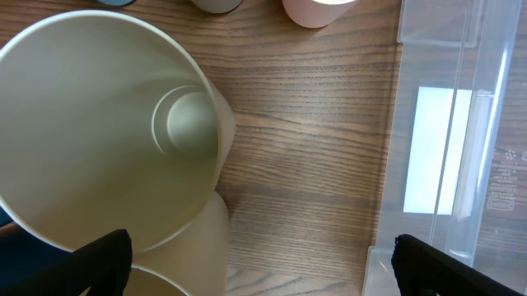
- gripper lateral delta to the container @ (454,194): Right 192 mm
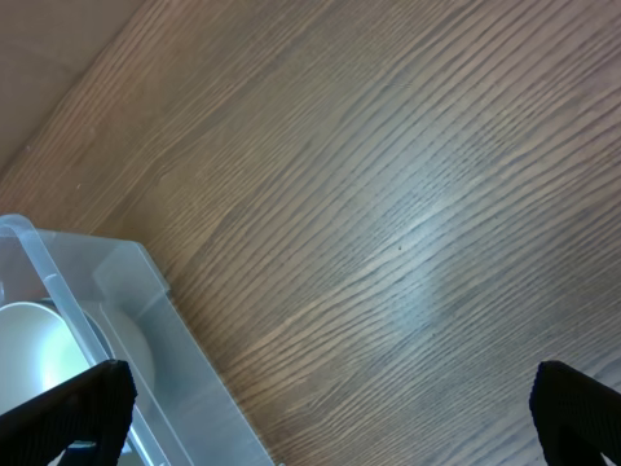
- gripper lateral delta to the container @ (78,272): Left 213 mm
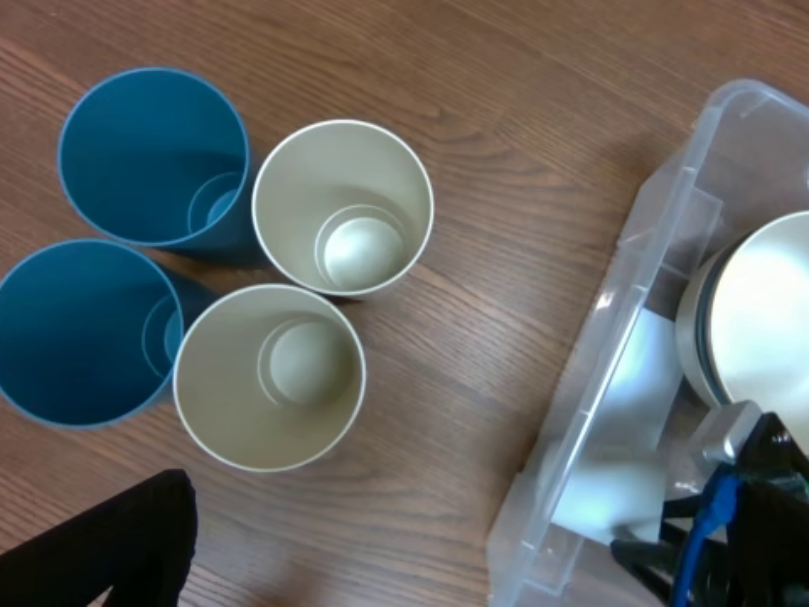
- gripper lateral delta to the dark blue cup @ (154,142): Left 188 mm
